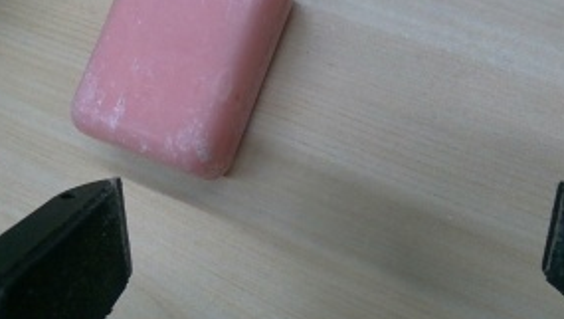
Measure the soap at (185, 48) to pixel (394, 230), straight line.
Answer:
0.090 m
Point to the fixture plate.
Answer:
Not in the image
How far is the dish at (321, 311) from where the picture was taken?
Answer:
Can't see any dish
